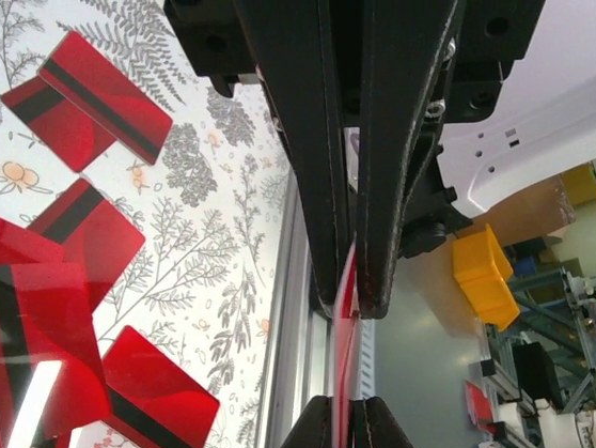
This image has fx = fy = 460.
**Question:** i want the red credit card at column 82, row 75 where the red vip card at column 163, row 406 is. how far left/right, up/down and forward/back in camera terms?
**Answer:** 6.3 cm right, 20.7 cm down, 2.5 cm back

**Question:** Quick one: the red vip card at column 163, row 406 wider than 8 cm? Write 1 for yes and 0 for no.
**Answer:** 0

